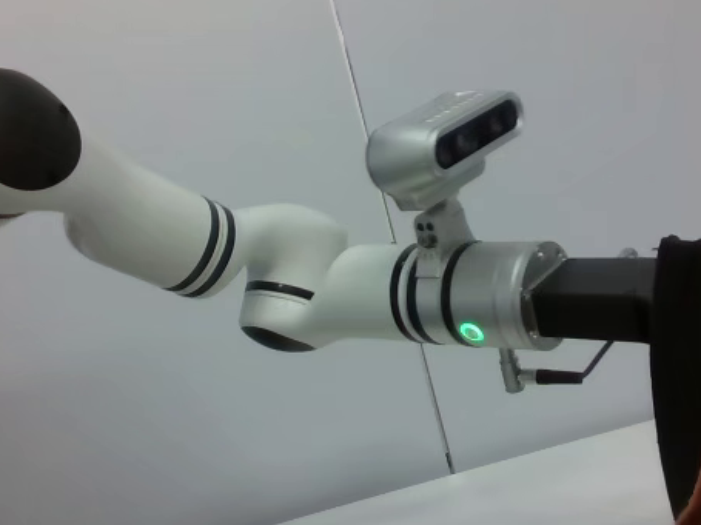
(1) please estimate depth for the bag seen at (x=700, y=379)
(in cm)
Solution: 35.3 cm
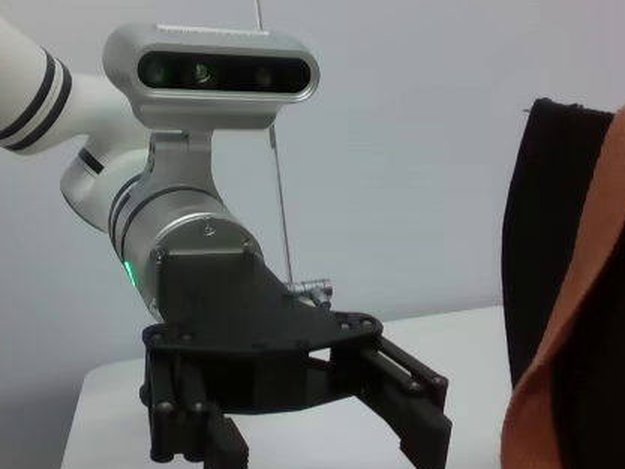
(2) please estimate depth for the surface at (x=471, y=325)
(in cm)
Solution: 77.4 cm
